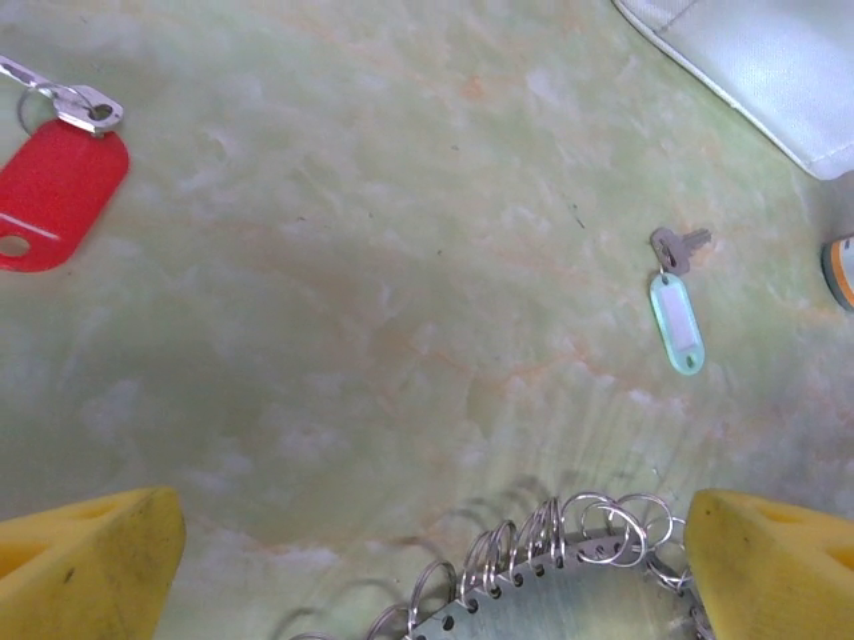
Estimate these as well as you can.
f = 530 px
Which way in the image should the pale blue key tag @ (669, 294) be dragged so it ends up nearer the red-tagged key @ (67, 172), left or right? left
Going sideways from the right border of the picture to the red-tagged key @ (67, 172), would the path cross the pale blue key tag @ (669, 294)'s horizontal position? yes
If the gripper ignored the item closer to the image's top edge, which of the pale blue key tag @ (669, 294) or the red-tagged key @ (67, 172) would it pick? the pale blue key tag
